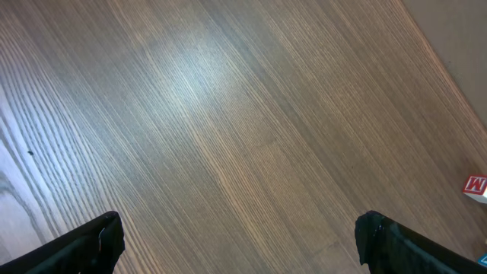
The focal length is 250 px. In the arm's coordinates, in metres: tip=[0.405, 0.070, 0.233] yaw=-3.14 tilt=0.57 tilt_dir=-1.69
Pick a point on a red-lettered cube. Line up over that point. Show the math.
Red-lettered cube: at (474, 182)
Going straight down, the gripper lands at: (229, 181)
Gap right in the picture ≈ 0.346 m
Gap up in the picture ≈ 0.002 m
Picture right, in the arm's axes = (cos(yaw), sin(yaw)) = (cos(-3.14), sin(-3.14)) = (-1.000, -0.002)
Picture up, in the arm's axes = (-sin(yaw), cos(yaw)) = (0.002, -1.000)
Move = gap right × picture right + gap up × picture up = 0.346 × (-1.000, -0.002) + 0.002 × (0.002, -1.000) = (-0.346, -0.003) m
Goal = tip + move = (0.405, 0.070) + (-0.346, -0.003) = (0.059, 0.067) m
Distance to move = √((-0.346)² + (-0.003)²) = 0.346 m
Lined up before moving (within 0.02 m)? 0.346 ≥ 0.02, so no
